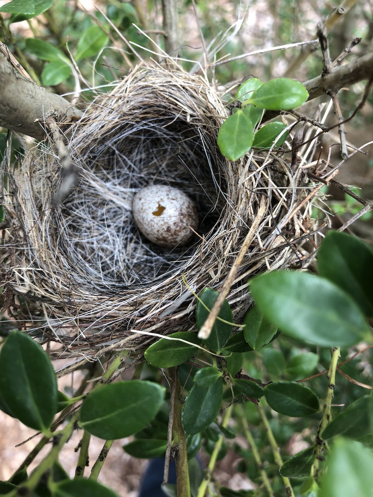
Input: Judging by the image, how wide do you think the green leaf at x=308, y=308 is (metres)?
Output: 0.014 metres
Input: I'd like to know which is nearer the camera: the small twig at x=233, y=271 or the green leaf at x=308, y=308.
Output: the green leaf
Input: Could you work out the distance between the small twig at x=233, y=271 and the green leaf at x=308, y=308 (metres)?
Output: 0.046 metres
Input: What would a ruler say the green leaf at x=308, y=308 is, lengthwise (metres)?
Output: 0.026 metres
